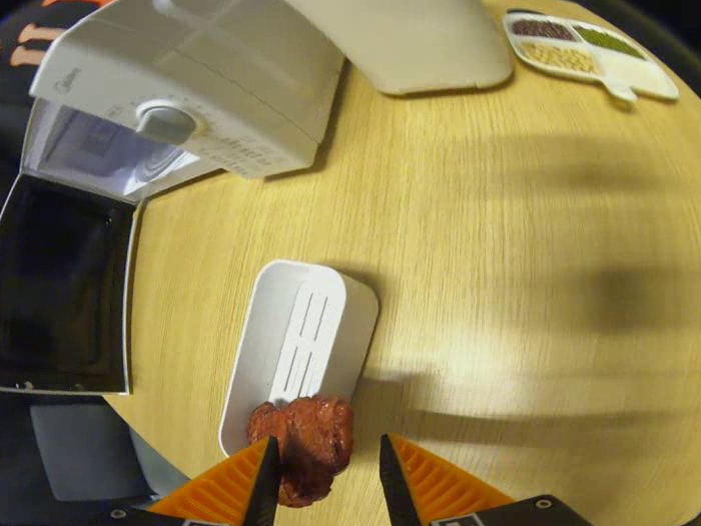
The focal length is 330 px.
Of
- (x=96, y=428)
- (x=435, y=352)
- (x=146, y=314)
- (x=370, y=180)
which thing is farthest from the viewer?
(x=96, y=428)

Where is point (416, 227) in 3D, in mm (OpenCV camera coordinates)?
(48, -30, 238)

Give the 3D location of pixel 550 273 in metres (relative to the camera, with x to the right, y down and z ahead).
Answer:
(0.130, 0.002, 0.185)

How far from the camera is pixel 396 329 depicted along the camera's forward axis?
0.228 metres

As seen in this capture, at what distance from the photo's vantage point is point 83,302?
35.2cm

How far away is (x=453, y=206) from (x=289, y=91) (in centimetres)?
16.9

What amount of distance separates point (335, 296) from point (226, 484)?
16.1 cm

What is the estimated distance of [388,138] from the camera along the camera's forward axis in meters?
0.263

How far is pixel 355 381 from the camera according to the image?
0.215 meters

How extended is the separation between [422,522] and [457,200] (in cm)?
22.0

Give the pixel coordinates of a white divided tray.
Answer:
[657,75]

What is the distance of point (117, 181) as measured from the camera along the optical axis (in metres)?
0.434

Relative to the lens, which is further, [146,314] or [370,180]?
[146,314]

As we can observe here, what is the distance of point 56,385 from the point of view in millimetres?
257

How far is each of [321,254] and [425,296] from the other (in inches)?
3.78

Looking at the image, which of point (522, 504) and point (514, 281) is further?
point (514, 281)

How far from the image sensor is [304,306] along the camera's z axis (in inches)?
9.30

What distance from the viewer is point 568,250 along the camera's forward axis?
0.597ft
